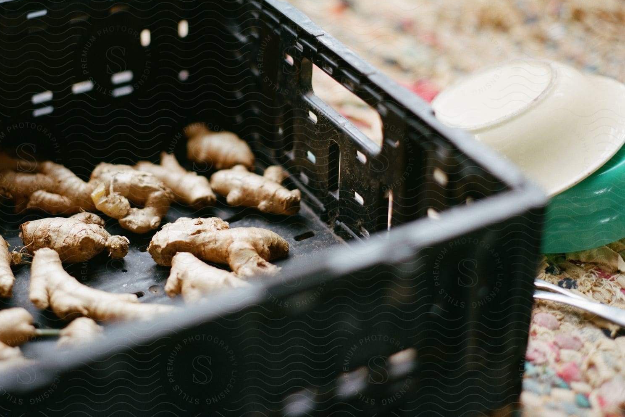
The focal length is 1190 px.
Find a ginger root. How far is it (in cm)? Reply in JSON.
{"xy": [82, 294], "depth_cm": 87.9}
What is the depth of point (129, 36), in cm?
107.7
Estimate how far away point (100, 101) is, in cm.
107.9
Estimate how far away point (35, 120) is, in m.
1.053
